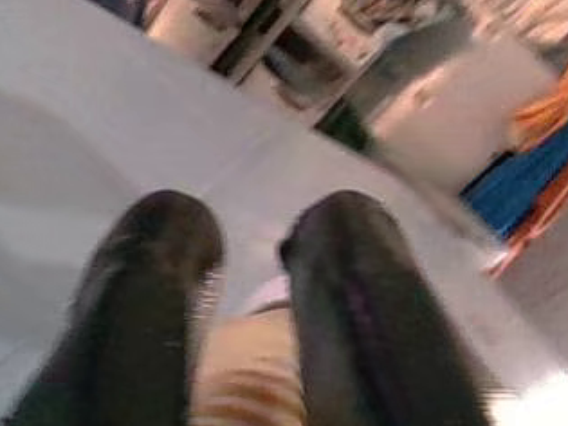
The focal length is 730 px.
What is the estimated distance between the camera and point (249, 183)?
1.220ft

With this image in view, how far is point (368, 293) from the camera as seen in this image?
7.5 cm

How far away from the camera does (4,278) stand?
5.55 inches

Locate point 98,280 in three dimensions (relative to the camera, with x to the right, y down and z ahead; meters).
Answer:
(-0.020, 0.007, 0.078)

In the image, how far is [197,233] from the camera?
9.1 cm

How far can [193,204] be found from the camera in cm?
10.1

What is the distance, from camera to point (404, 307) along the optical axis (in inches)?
2.89

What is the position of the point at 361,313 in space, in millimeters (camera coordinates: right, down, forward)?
(7, 10, 72)

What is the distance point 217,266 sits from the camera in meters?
0.093

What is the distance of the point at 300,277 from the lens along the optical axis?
0.297 ft

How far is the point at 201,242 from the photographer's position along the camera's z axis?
9.0 cm
